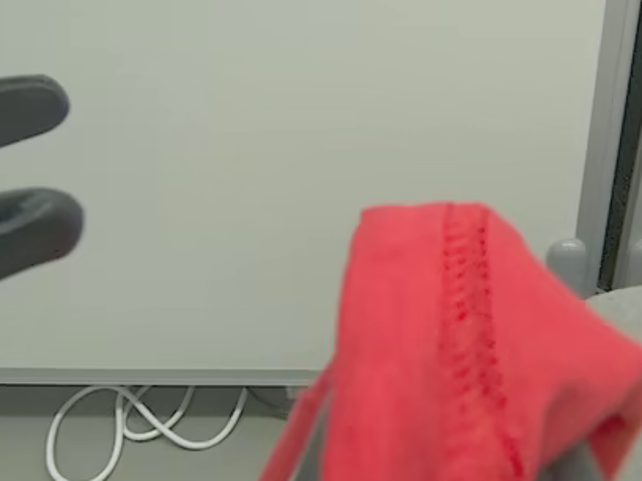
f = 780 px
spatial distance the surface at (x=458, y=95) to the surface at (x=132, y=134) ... 29.5cm
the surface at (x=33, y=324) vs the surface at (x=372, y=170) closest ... The surface at (x=372, y=170)
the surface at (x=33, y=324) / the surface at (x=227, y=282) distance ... 20.5cm
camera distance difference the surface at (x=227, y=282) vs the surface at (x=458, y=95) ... 11.8cm
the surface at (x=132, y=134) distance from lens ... 72.8cm
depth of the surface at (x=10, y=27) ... 69.2cm
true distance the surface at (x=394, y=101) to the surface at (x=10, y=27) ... 32.9cm
